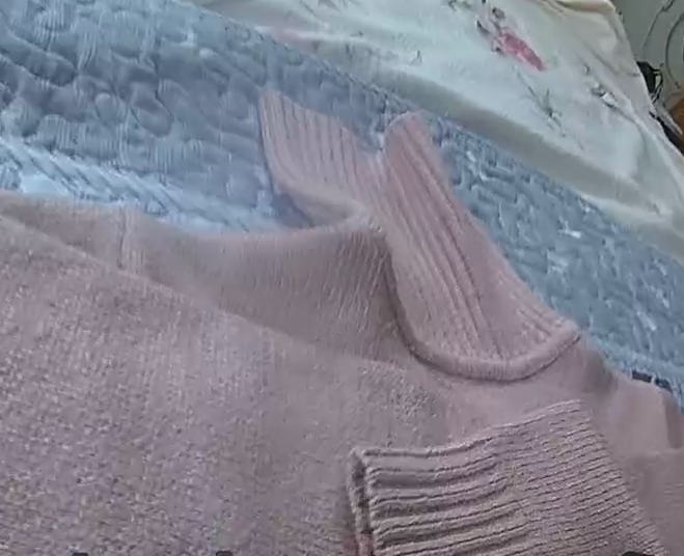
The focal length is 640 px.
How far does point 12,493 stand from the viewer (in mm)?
116

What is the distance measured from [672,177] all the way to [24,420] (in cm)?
93.3

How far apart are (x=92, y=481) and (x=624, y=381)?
12.97 inches

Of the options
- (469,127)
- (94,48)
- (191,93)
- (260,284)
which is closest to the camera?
(260,284)

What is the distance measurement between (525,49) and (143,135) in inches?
25.99

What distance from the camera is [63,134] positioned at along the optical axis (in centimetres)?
23.7

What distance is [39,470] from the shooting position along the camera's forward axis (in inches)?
4.88

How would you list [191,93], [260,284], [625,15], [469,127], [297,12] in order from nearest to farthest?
[260,284]
[191,93]
[297,12]
[469,127]
[625,15]

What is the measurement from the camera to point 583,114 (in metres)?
0.737

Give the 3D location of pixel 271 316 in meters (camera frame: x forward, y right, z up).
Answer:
(0.226, -0.025, -0.014)

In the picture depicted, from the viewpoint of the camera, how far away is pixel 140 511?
0.134 m

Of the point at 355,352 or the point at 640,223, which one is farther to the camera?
the point at 640,223

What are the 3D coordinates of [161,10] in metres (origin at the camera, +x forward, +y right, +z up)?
(0.319, -0.087, 0.149)

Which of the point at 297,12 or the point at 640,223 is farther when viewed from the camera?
the point at 640,223

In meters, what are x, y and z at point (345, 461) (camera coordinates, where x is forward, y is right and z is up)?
(0.187, 0.002, -0.054)

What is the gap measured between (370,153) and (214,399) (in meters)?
0.236

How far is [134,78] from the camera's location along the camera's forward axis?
0.276 m

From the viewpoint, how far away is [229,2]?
374 mm

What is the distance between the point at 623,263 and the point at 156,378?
429 millimetres

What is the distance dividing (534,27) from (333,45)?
2.011 feet

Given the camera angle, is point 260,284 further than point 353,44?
No

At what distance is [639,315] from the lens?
0.447 m

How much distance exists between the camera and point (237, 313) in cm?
22.1
